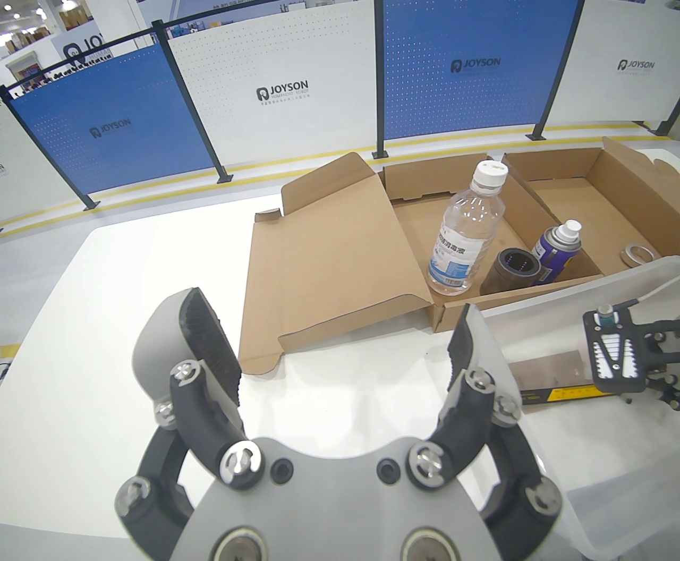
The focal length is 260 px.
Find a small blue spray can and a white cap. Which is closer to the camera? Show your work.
Small blue spray can: at (559, 248), depth: about 28.9 cm
White cap: at (491, 174), depth: about 24.2 cm
Compare the depths: 24.2 < 28.9
Closer to the camera: white cap
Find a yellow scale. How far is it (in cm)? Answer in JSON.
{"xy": [563, 394], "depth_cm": 27.2}
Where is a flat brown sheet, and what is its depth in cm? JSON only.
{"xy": [547, 370], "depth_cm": 29.5}
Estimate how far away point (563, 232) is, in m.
0.285
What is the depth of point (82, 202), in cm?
249.5
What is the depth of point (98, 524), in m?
0.252
